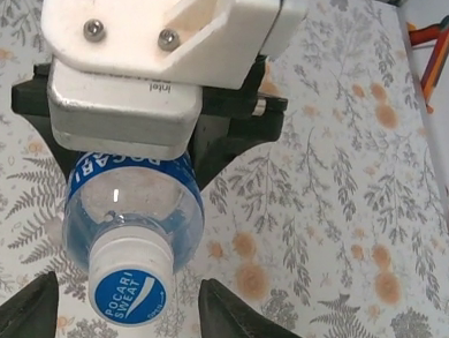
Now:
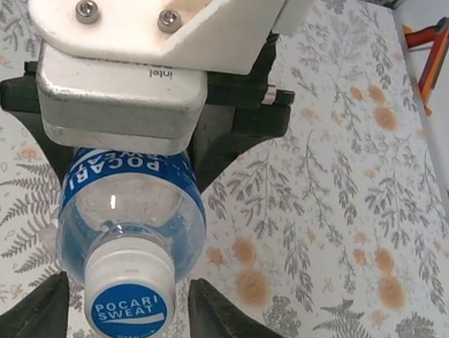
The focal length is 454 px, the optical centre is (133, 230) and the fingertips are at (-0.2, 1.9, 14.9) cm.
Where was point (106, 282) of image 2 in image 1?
[109, 267]
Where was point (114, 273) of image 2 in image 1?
[116, 260]
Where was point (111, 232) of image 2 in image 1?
[113, 221]
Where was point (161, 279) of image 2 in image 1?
[161, 266]
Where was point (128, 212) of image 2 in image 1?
[130, 204]
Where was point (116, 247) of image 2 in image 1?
[119, 235]
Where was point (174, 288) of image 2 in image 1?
[174, 277]
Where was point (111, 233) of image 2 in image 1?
[113, 223]
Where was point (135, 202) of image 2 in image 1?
[136, 195]
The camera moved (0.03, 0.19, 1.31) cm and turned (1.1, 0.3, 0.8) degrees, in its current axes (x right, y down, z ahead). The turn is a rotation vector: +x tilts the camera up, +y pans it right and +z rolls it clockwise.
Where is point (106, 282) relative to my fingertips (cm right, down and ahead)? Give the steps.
Same point in image 1: (109, 267)
Lens distortion: small
Without the rotation = (109, 267) rotated by (-1.1, -0.3, -0.8) degrees = (107, 276)
Shift in y = 276 − 282 = -6 px, too small to triangulate
Depth by eye ≈ 14.1 cm
Right of the camera = (x − centre x) × depth / focal length = (106 − 133) × 14.1 / 454 = -0.8 cm
Down from the camera = (y − centre y) × depth / focal length = (282 − 230) × 14.1 / 454 = 1.6 cm
From the fingertips = (right, down, depth) − fingertips = (-0.8, 1.6, 14.1) − (-0.2, 1.9, 14.9) = (-0.6, -0.3, -0.8) cm
Would closing now pinch that exact spot? yes
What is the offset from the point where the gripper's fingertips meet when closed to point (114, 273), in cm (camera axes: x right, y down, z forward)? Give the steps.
Same point in image 1: (116, 260)
Lens distortion: small
Without the rotation = (116, 260) rotated by (-1.1, -0.3, -0.8) degrees = (114, 269)
Shift in y = 269 − 273 = -4 px, too small to triangulate
Depth by eye ≈ 14.2 cm
Right of the camera = (x − centre x) × depth / focal length = (114 − 133) × 14.2 / 454 = -0.6 cm
Down from the camera = (y − centre y) × depth / focal length = (273 − 230) × 14.2 / 454 = 1.3 cm
From the fingertips = (right, down, depth) − fingertips = (-0.6, 1.3, 14.2) − (-0.2, 1.9, 14.9) = (-0.4, -0.6, -0.7) cm
Would closing now pinch that exact spot? yes
